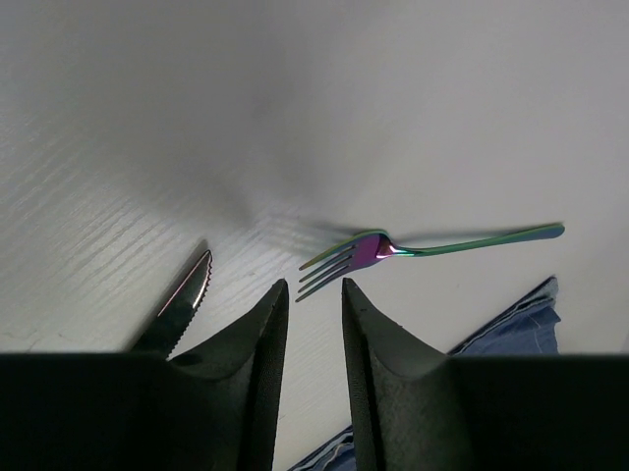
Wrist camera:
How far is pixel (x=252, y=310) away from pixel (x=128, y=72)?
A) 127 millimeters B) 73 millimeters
B
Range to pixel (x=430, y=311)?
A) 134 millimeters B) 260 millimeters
B
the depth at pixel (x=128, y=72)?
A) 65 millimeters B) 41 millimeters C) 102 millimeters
C
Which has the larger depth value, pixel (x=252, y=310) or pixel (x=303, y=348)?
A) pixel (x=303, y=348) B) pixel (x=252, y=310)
A
